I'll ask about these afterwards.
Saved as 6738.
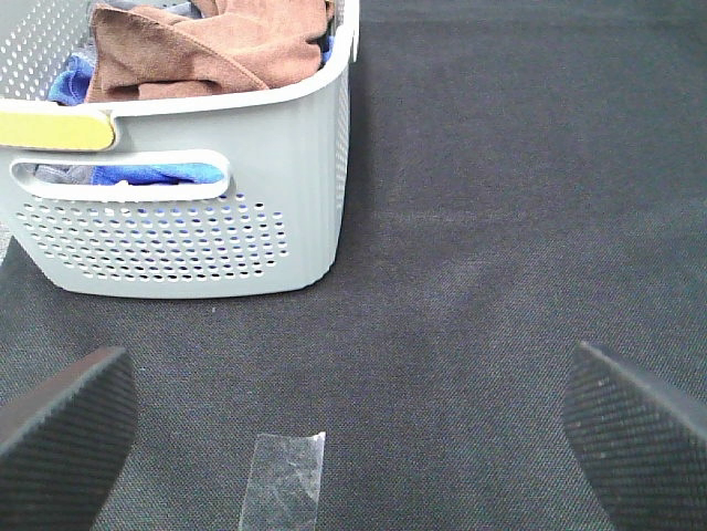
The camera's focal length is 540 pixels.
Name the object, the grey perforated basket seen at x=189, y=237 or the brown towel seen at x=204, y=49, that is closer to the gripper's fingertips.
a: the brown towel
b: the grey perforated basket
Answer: b
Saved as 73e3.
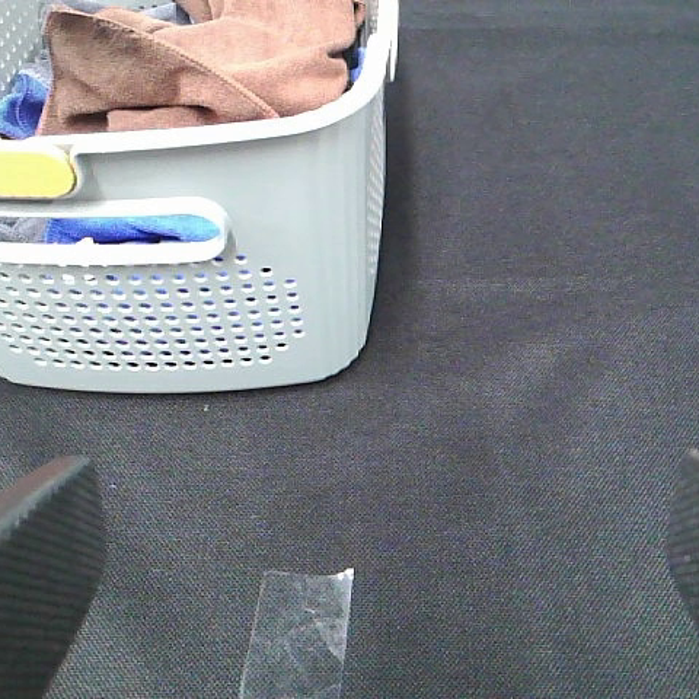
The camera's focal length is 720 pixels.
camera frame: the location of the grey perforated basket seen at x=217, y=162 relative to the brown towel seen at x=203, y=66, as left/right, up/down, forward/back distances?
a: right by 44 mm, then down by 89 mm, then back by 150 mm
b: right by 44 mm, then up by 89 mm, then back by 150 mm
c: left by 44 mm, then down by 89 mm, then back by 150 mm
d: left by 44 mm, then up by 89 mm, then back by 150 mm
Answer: a
